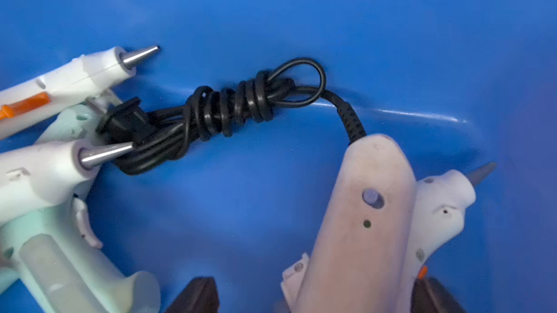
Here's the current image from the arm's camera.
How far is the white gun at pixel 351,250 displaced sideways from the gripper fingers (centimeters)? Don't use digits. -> one centimetre to the right
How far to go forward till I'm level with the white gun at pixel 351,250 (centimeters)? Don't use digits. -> two centimetres
